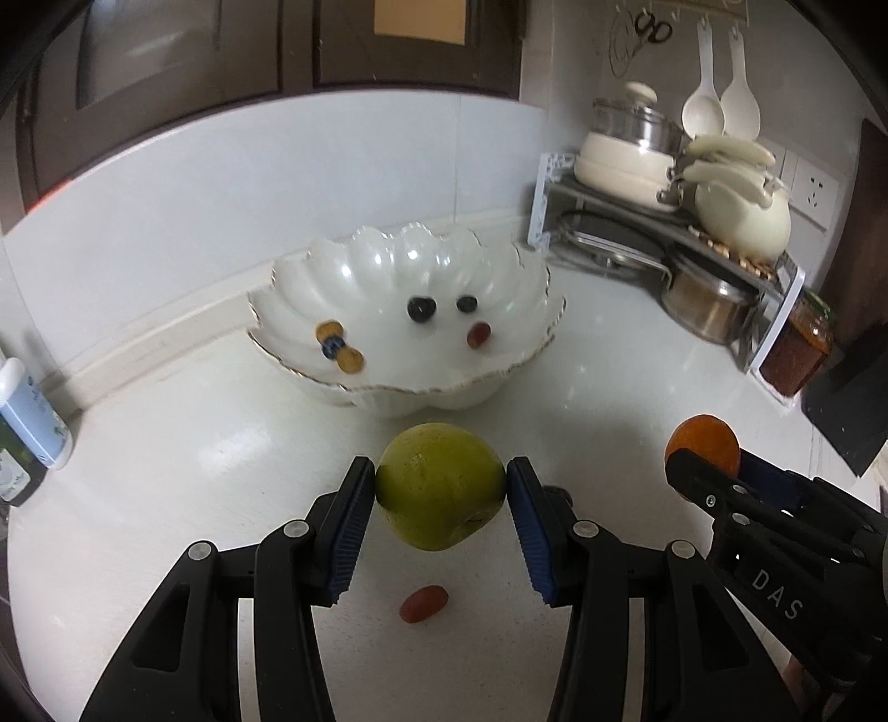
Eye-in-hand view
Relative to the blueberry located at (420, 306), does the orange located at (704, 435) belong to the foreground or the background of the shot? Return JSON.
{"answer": "the foreground"}
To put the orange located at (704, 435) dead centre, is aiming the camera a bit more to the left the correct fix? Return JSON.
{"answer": "no"}
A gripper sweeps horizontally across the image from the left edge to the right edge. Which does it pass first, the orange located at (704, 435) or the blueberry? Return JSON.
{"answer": "the blueberry"}
